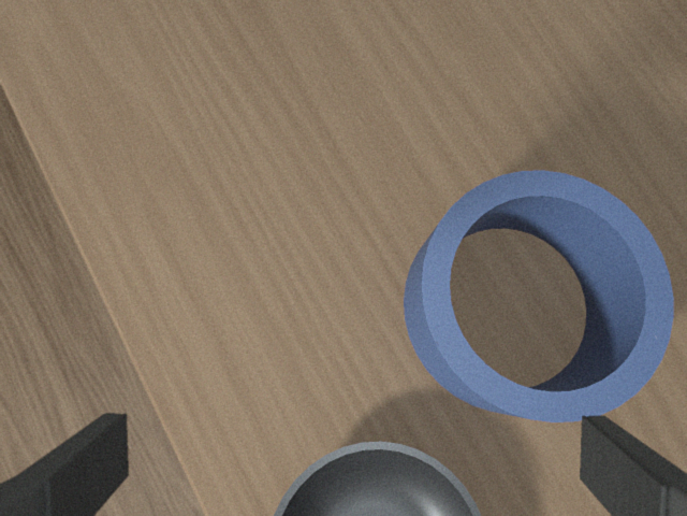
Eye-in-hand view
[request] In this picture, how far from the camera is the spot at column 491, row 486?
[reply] About 23 cm from the camera.
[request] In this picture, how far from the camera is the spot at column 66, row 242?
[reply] About 98 cm from the camera.
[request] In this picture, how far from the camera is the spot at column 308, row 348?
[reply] About 24 cm from the camera.
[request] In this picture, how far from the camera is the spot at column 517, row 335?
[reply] About 25 cm from the camera.
